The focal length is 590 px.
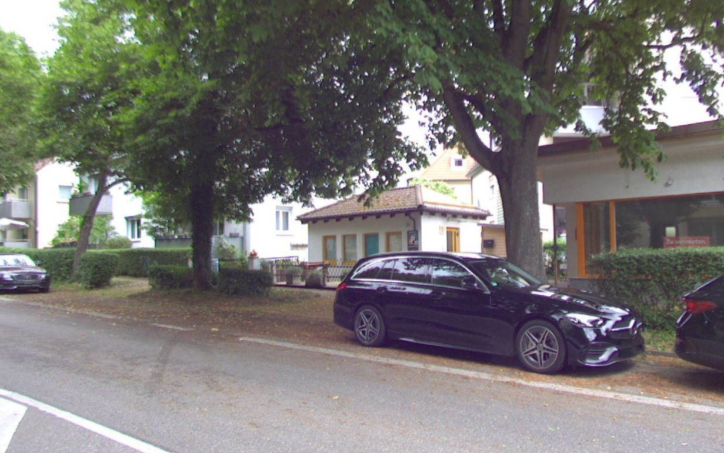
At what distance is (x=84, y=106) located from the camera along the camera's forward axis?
15.2 metres

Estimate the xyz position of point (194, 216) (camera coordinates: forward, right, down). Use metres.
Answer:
(17.53, -4.85, -0.28)

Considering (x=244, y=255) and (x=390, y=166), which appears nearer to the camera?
(x=390, y=166)

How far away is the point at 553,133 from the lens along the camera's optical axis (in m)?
12.5

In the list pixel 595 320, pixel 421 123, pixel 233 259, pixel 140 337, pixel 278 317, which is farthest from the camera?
pixel 233 259

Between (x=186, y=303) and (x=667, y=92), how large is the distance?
12.8m

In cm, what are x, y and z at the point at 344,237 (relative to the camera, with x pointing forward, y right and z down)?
(2415, -66, 44)

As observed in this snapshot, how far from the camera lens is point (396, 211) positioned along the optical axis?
21886 millimetres

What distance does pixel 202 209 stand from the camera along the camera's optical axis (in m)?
17.5

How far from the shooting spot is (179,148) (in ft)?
47.9

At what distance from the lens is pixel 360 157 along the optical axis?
13995 mm

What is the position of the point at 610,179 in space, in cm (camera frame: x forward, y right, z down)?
(1440, 626, -117)

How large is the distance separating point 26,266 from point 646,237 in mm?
21848

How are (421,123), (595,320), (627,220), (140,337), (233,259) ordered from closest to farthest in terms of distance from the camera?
(595,320) < (140,337) < (421,123) < (627,220) < (233,259)

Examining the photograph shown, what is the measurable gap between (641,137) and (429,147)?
7499mm

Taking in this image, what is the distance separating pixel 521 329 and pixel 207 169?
10790 mm

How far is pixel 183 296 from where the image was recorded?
17318 millimetres

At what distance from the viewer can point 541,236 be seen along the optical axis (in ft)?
34.1

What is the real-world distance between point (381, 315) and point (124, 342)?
4291mm

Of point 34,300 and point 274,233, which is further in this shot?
point 274,233

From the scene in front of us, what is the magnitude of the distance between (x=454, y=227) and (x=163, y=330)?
14.1 metres

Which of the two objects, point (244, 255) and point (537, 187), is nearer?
point (537, 187)

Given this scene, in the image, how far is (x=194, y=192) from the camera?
17539mm
